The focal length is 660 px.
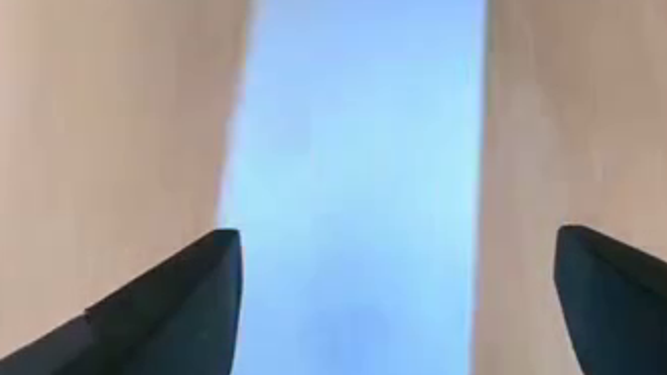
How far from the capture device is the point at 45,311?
0.562 feet

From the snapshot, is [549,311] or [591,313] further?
[549,311]

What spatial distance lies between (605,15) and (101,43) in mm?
152

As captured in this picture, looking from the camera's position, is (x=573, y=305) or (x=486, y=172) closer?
(x=573, y=305)

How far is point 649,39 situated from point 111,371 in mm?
188

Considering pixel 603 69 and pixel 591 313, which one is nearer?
pixel 591 313

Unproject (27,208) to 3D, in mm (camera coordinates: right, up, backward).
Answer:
(-83, -6, -178)

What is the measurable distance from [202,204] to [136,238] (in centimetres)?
2.0

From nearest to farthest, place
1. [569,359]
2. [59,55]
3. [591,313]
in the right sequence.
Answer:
[591,313]
[569,359]
[59,55]

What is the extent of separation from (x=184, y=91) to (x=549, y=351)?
0.400 ft

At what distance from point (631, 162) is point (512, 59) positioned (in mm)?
45

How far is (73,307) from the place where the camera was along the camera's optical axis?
0.563 ft

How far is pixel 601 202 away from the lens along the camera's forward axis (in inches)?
7.13

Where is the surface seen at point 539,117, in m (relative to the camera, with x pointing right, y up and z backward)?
(0.059, 0.020, -0.188)

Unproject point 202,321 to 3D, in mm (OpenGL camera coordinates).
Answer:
(-17, -17, -84)

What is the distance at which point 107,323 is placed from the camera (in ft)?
0.235

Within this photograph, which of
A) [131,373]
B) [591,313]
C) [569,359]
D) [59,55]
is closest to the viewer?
[131,373]

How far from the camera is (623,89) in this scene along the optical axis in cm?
19.0

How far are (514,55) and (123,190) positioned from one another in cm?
11.9

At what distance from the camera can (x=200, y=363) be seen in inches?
3.36

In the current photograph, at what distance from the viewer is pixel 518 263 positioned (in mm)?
176

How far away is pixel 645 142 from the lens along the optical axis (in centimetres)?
18.6

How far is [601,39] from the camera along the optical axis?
195mm
